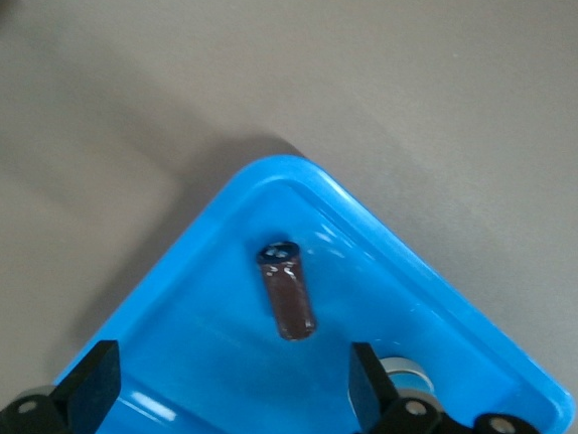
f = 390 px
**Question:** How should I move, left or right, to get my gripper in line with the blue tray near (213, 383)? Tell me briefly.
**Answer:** left

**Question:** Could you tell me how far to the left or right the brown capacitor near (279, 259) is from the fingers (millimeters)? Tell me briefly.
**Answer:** Close to 23 millimetres to the right.

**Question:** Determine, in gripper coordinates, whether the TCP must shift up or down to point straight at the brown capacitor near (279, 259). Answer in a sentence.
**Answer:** Shift up.

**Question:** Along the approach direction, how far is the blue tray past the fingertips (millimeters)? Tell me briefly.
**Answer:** Approx. 134 millimetres.

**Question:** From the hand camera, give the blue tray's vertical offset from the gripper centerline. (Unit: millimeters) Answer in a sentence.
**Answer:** Moving 81 millimetres down aligns it.

